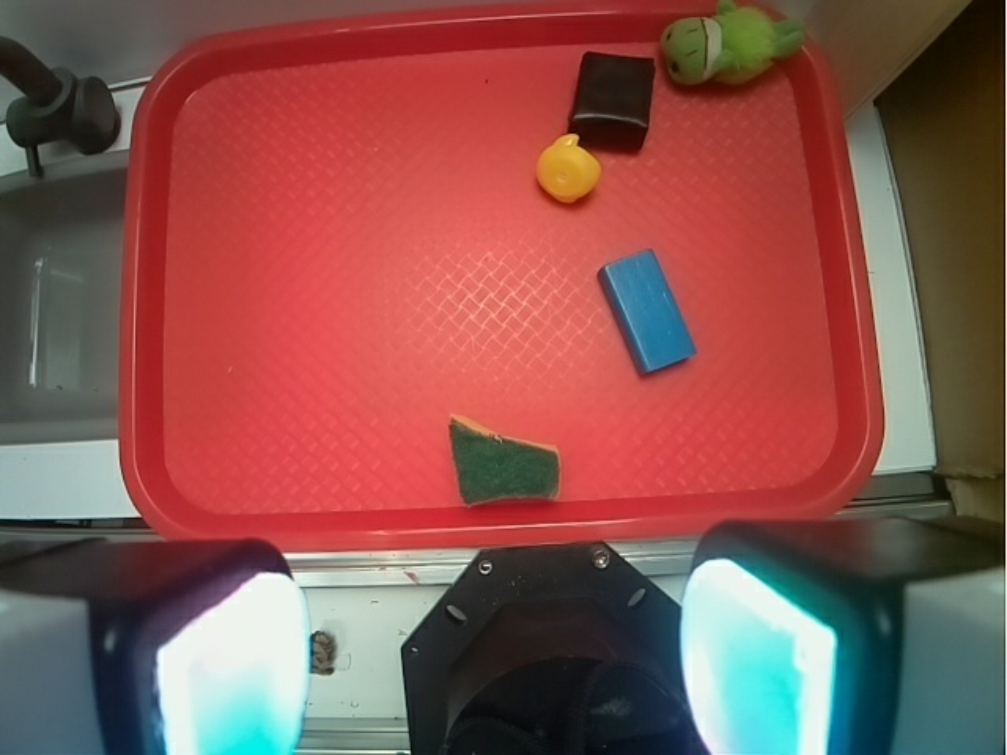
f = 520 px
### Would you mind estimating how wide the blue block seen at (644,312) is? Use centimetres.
3.2 cm or so.

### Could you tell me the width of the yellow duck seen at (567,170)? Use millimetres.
About 30 mm across.

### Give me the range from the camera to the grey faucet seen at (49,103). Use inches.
11.4 in from the camera.

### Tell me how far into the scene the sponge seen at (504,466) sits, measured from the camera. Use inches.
Roughly 10.4 in from the viewpoint.

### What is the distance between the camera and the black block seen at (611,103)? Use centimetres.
27.5 cm from the camera.

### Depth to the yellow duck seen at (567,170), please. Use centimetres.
About 27.6 cm from the camera.

